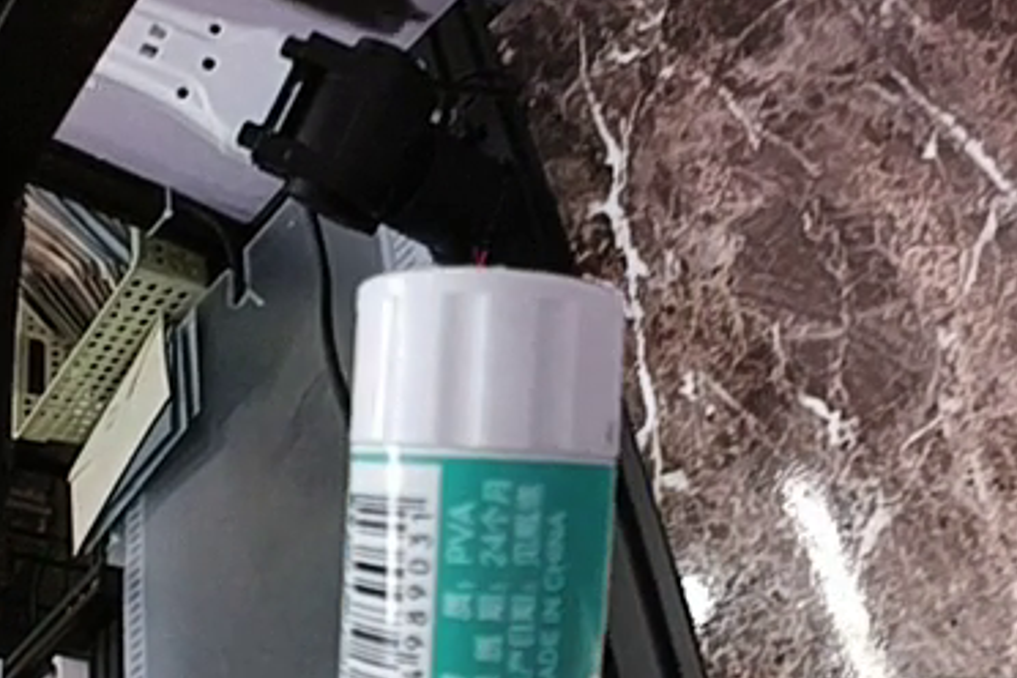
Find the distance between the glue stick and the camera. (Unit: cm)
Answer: 7.1
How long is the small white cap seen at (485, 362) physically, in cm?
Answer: 2.2
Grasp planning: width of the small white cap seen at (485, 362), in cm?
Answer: 1.4
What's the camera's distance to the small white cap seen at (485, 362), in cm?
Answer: 7.1
